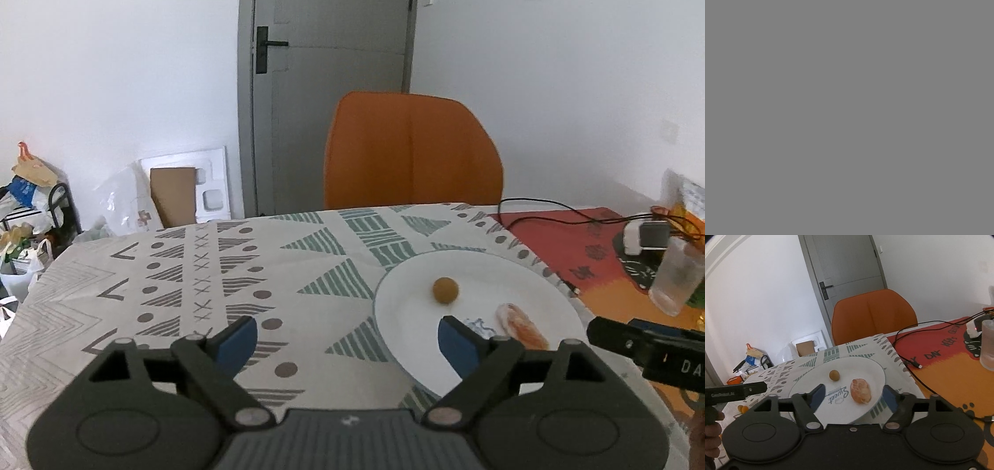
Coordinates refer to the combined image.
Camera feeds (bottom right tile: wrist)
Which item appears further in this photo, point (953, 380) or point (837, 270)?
point (837, 270)

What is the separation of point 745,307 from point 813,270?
1.140m

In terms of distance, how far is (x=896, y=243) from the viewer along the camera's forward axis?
0.862 m

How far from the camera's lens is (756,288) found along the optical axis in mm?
1338

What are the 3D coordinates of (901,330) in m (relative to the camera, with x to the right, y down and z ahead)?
(0.196, -0.098, 0.519)

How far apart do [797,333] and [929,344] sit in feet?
5.481

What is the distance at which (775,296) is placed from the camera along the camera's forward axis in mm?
1440

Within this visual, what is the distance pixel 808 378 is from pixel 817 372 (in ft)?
0.096

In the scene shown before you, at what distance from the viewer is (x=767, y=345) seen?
1.704 metres

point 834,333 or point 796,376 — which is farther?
point 834,333

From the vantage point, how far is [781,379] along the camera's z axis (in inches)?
16.11

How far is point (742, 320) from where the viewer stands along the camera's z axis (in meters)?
1.488

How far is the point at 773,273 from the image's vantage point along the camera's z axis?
129.9 cm

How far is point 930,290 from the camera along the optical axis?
76.8cm

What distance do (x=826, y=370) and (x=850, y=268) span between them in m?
1.521

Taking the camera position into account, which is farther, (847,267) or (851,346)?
(847,267)

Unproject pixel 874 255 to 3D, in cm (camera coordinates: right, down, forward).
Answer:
(26.2, -125.5, 134.6)

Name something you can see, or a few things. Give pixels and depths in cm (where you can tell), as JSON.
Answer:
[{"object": "red-orange mat", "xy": [948, 365], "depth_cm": 26.5}, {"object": "white plate", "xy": [867, 366], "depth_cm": 30.1}, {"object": "clear plastic cup", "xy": [987, 345]}, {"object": "black cable", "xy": [916, 364]}, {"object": "small round yellow-brown fruit", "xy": [834, 375], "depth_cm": 31.9}, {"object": "charger", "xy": [976, 326]}]
